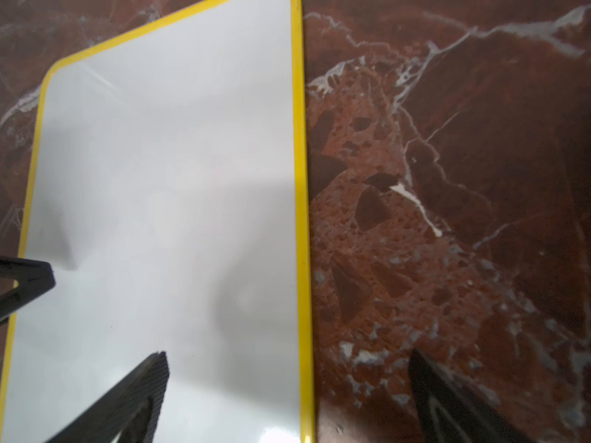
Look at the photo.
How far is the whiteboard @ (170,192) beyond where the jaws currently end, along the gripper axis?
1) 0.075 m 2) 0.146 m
1
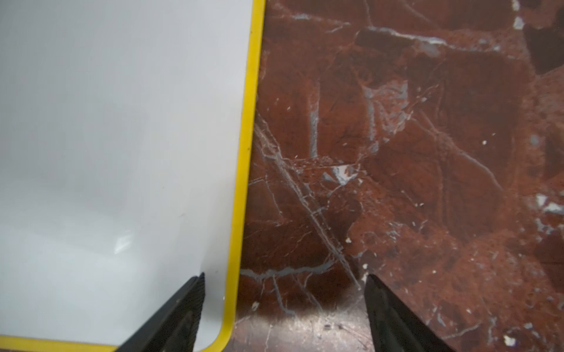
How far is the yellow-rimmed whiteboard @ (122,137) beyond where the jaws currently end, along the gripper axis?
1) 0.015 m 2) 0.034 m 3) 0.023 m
2
